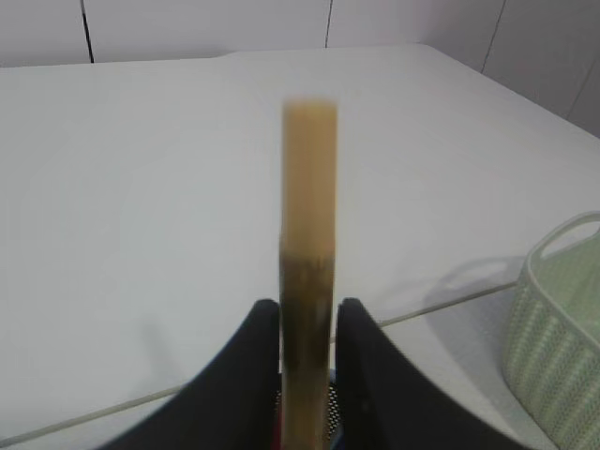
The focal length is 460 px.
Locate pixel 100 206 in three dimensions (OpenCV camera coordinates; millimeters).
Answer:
(-179, -2, 417)

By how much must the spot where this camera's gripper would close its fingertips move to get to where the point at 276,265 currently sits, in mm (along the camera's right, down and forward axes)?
(-22, 11, 256)

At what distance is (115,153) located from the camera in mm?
492

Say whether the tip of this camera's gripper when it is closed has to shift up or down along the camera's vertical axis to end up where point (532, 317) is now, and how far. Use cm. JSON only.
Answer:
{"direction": "down", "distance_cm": 2.6}

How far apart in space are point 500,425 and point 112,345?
0.249m

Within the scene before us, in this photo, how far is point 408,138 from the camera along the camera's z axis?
0.587 metres

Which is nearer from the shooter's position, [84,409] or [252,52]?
[84,409]

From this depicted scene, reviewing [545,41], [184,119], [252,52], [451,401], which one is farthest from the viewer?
[545,41]

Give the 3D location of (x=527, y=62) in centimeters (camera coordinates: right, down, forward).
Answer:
(51.2, -33.2, 104.9)

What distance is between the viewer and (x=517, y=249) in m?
0.426

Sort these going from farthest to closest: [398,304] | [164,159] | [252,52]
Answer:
1. [252,52]
2. [164,159]
3. [398,304]

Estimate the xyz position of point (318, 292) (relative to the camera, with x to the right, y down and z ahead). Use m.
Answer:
(0.004, 0.019, 0.106)

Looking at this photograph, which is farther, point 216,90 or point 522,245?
point 216,90

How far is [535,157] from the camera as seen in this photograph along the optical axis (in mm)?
576

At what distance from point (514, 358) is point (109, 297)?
27.5cm

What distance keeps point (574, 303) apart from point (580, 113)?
1001mm

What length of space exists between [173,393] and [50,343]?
91 millimetres

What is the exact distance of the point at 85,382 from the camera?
0.921ft

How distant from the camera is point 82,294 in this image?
1.098ft

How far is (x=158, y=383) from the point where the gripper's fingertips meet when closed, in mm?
201

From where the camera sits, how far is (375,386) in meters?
0.078

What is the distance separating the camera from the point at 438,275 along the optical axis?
0.387 meters

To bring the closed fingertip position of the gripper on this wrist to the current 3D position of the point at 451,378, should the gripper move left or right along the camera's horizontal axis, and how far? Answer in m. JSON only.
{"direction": "right", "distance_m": 0.098}

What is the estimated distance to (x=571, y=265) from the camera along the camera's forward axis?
32.4cm

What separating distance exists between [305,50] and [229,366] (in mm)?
805

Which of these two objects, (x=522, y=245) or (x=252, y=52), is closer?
(x=522, y=245)

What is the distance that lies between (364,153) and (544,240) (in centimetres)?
28.3
